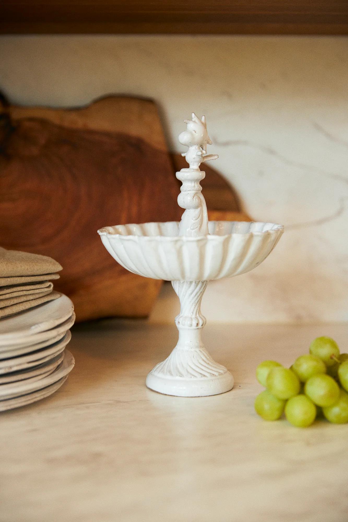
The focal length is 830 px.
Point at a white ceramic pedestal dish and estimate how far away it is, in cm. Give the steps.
Position in the image: (190, 270)
Opposite edges: (186, 395), (194, 115)
Apparent size = √((194 - 186)² + (395 - 115)²) = 280 px
Real size ≈ 22.0 cm
Depth = focal length · real size / apparent size = 830 · 22.0 / 280 = 65.2 cm
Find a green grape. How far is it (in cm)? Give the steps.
Position in the image: (322, 390)
Opposite edges: (307, 380), (337, 399)
Apparent size = √((337 - 307)² + (399 - 380)²) = 36 px
Real size ≈ 2.5 cm
Depth = focal length · real size / apparent size = 830 · 2.5 / 36 = 57.6 cm
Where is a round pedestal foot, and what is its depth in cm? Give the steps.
Position in the image: (190, 384)
Opposite edges: (146, 384), (232, 385)
Apparent size = √((232 - 146)² + (385 - 384)²) = 86 px
Real size ≈ 6.7 cm
Depth = focal length · real size / apparent size = 830 · 6.7 / 86 = 64.7 cm
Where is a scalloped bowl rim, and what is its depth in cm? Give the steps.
Position in the image: (185, 237)
Opposite edges: (99, 232), (283, 228)
Apparent size = √((283 - 99)² + (232 - 228)²) = 184 px
Real size ≈ 13.8 cm
Depth = focal length · real size / apparent size = 830 · 13.8 / 184 = 62.2 cm
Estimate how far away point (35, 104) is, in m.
0.863
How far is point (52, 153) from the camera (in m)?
0.835
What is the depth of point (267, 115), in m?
0.865
